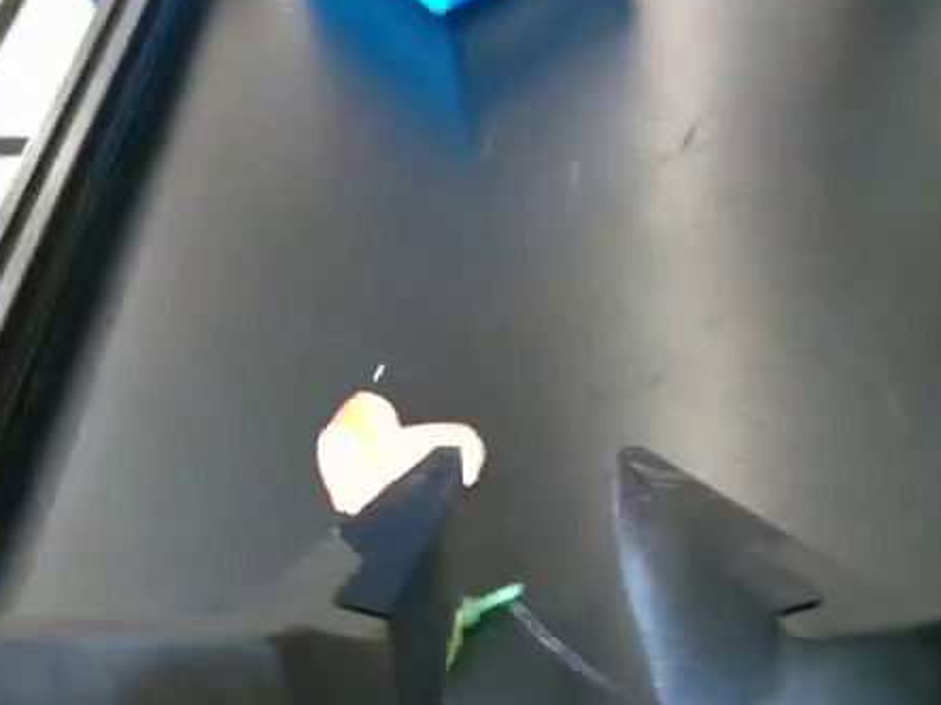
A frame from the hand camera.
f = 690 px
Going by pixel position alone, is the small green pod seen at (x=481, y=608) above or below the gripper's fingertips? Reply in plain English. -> The small green pod seen at (x=481, y=608) appears below the gripper's fingertips in the shot.
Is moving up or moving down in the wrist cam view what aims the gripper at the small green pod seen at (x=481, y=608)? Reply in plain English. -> To be aimed dead at the small green pod seen at (x=481, y=608), I should move in my camera view down.
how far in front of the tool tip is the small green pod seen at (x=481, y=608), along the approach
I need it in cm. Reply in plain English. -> The approach depth from the fingertips to the small green pod seen at (x=481, y=608) is about 3.1 centimetres.
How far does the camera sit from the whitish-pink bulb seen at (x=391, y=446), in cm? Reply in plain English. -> The whitish-pink bulb seen at (x=391, y=446) is at a depth of 16.9 centimetres.
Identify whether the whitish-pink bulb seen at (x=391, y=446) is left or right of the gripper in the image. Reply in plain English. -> To bring the tool in line with the whitish-pink bulb seen at (x=391, y=446), nudge it left.
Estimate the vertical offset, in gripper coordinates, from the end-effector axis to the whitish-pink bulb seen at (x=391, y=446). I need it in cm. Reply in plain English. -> The up/down offset of the whitish-pink bulb seen at (x=391, y=446) from the tool axis, in the gripper frame, is 2.2 centimetres down.
